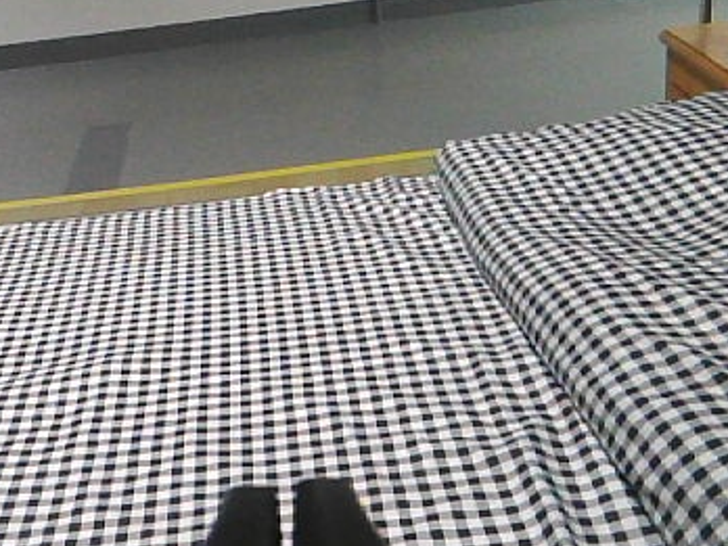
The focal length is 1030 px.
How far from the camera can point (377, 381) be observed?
1.009m

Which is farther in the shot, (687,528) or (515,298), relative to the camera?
(515,298)

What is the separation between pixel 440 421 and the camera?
3.077 ft

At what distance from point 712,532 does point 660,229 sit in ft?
1.583

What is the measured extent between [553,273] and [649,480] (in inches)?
12.14

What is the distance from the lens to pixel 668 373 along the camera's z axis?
0.848 m

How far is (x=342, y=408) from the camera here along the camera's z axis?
971mm

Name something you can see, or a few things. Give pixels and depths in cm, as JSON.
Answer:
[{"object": "bed", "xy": [15, 381], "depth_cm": 106.9}]

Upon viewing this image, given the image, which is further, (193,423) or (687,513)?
(193,423)

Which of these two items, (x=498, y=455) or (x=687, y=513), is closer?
(x=687, y=513)

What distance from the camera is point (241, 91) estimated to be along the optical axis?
12.739 feet

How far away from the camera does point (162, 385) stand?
103.4cm

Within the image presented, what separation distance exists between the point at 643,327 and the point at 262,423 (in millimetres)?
349

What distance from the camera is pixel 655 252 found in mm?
1069

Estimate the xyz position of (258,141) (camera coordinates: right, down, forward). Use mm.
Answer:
(-344, -427, 3356)

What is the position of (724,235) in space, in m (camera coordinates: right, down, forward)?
(0.361, -0.037, 1.080)

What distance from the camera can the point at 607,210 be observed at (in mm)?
1188

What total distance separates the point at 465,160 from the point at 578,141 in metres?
0.143
